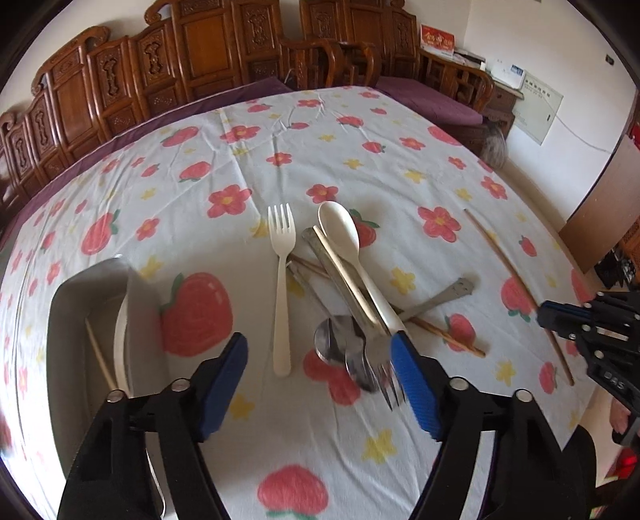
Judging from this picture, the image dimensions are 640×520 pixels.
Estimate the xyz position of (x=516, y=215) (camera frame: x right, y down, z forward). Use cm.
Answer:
(29.5, -8.5, 27.5)

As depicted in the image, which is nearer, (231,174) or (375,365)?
(375,365)

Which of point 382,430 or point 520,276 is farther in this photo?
point 520,276

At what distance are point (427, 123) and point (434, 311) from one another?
42.5 cm

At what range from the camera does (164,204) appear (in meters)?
0.263

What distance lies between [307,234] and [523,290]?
0.250 meters

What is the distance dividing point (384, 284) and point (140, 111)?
4.036 feet

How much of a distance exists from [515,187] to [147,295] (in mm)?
1871

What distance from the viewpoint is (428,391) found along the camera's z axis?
0.072 m

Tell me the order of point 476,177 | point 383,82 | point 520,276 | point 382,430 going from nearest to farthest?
point 382,430, point 520,276, point 476,177, point 383,82

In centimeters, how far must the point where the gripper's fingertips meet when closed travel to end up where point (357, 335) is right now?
5.5

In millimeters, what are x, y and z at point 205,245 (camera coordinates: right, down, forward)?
(-115, -27, 229)

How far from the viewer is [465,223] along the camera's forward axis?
0.840 feet

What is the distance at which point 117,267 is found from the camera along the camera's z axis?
0.162m

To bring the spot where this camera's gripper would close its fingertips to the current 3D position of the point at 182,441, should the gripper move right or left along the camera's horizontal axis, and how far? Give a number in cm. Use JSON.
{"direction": "left", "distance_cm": 3.7}

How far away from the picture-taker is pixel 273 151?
0.319 metres

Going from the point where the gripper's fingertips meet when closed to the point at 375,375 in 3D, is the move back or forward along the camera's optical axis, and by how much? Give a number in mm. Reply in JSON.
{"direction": "forward", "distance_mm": 26}

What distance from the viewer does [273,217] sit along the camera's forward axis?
24.7 centimetres

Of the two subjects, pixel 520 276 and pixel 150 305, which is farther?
pixel 520 276

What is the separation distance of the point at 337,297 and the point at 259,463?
0.147 meters

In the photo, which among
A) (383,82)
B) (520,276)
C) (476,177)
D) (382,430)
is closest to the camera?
(382,430)

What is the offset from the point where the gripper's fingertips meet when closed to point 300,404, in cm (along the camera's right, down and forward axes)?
(-1.4, 5.9, 2.7)

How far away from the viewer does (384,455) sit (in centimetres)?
13.7

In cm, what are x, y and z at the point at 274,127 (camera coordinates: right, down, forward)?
(-7.8, -24.8, 36.3)

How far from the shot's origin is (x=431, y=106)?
699 millimetres

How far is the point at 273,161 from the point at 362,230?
0.162m

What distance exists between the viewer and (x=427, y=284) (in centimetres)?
21.1
